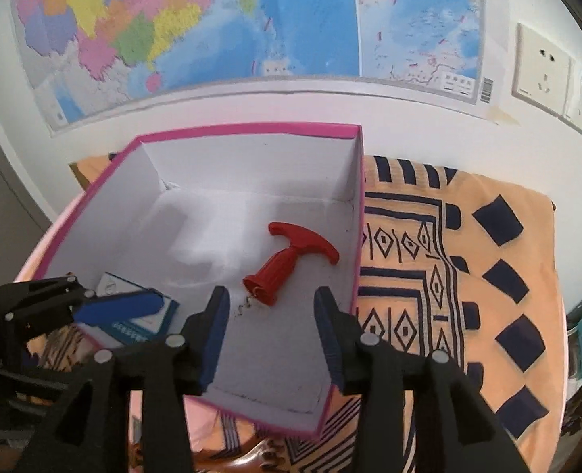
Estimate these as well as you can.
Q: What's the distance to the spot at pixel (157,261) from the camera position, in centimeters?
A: Estimated at 27.0cm.
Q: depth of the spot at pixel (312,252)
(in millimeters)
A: Its depth is about 251mm.
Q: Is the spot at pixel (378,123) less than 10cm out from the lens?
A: nope
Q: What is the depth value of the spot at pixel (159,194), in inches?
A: Somewhere near 13.5in.
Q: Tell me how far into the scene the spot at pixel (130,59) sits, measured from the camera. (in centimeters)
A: Estimated at 23.1cm.
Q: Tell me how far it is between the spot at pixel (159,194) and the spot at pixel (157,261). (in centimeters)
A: Just about 12.7cm.
